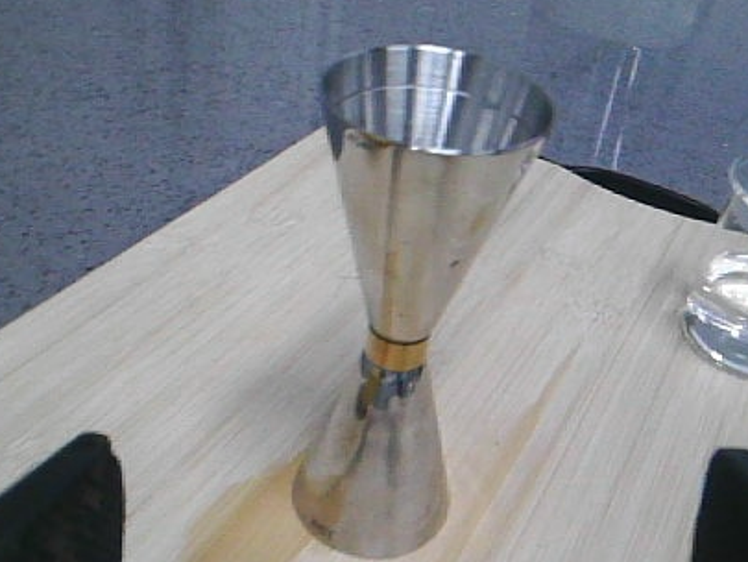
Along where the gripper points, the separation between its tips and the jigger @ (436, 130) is 88 millimeters.
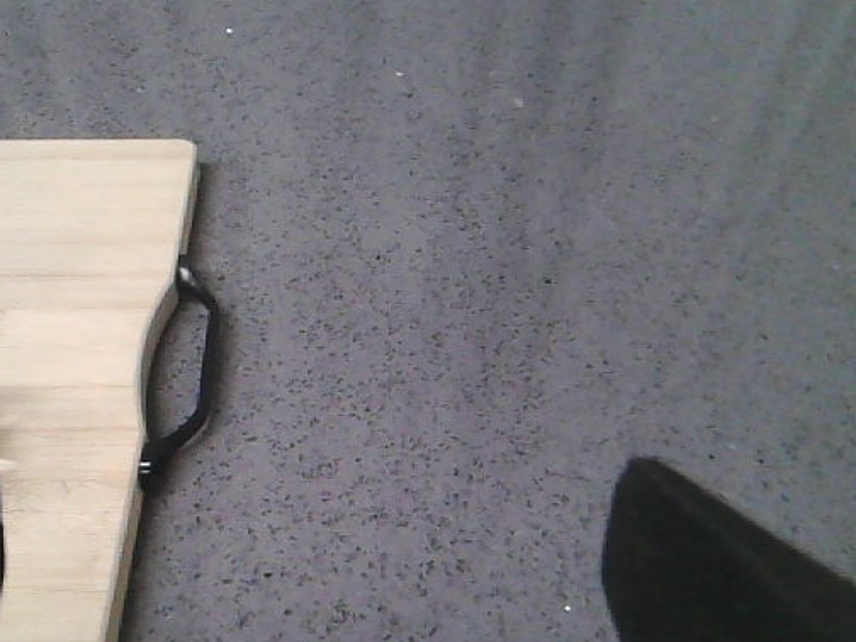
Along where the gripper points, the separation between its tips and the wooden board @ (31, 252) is 264 millimeters.
